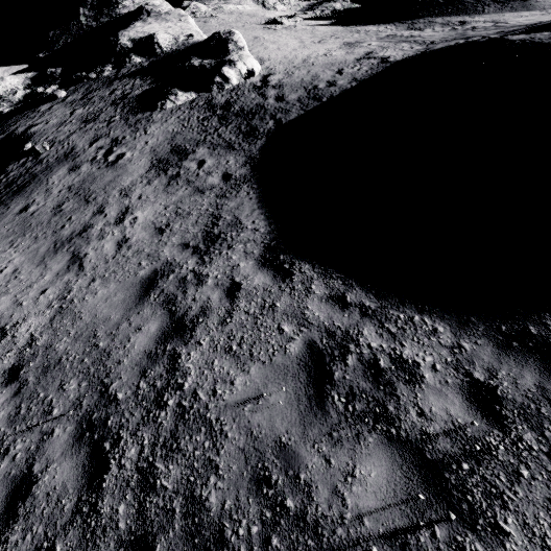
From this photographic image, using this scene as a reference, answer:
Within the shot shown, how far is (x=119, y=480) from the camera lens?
397cm

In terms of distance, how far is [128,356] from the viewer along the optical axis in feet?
17.7

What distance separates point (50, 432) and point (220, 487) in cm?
278

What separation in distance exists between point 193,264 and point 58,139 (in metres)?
15.6

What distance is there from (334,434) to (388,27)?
40076 mm

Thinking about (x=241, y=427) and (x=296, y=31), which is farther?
(x=296, y=31)

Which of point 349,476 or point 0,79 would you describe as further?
point 0,79

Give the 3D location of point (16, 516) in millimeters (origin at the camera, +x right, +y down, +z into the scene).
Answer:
(-3152, 2922, 3858)

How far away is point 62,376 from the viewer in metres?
5.38

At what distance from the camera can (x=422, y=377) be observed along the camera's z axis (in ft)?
14.3

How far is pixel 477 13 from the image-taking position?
102 ft

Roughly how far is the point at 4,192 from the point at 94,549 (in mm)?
15183

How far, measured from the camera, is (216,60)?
71.6ft

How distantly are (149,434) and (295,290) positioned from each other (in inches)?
126

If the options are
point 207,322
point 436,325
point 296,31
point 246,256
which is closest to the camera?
point 436,325

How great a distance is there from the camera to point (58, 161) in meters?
14.9

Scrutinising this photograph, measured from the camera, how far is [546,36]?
11.7 meters

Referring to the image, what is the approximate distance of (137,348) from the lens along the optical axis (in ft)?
18.1

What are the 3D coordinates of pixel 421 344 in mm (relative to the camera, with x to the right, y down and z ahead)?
(1997, 961, 4742)

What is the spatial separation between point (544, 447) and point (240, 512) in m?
3.20

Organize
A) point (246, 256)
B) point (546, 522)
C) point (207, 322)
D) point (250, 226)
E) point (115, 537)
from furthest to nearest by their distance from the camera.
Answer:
1. point (250, 226)
2. point (246, 256)
3. point (207, 322)
4. point (115, 537)
5. point (546, 522)

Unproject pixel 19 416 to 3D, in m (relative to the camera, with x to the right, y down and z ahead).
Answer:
(-3.98, 2.20, 4.94)

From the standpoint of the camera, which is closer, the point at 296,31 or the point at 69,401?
the point at 69,401
